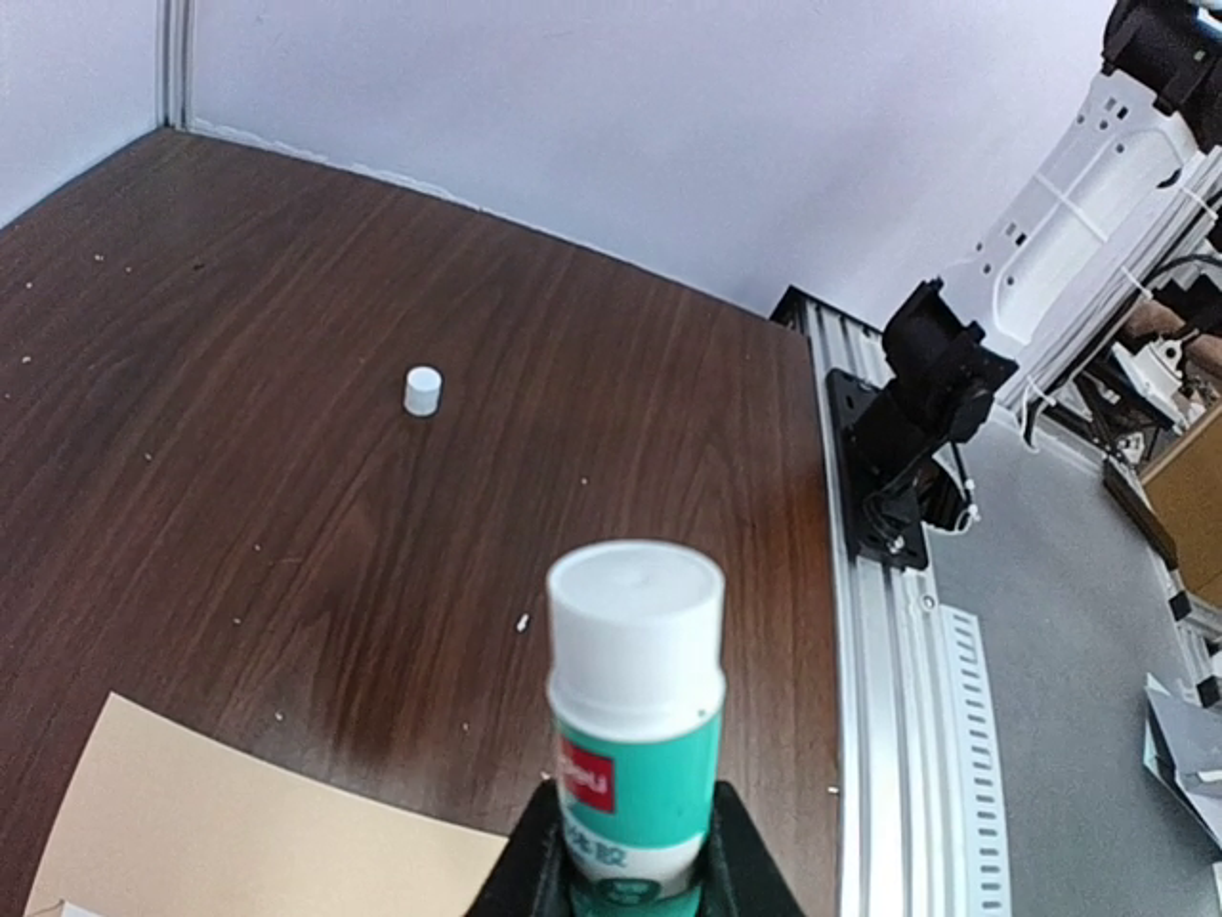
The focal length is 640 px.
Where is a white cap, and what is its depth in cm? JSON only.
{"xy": [638, 677], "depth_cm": 5.9}
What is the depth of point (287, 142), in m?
0.55
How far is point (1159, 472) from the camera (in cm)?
218.2
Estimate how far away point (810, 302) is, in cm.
62.6
